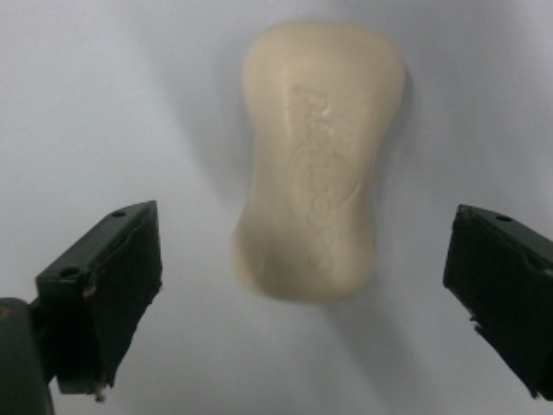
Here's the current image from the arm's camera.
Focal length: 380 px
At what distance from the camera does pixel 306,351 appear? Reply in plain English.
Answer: I'd say 17.1 cm.
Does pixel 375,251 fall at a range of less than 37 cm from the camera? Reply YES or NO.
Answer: YES
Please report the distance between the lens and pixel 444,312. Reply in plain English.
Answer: 16.8 cm, roughly.
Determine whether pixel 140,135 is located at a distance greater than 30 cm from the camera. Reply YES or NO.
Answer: NO
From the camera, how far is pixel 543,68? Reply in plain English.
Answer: I'd say 14.1 cm.
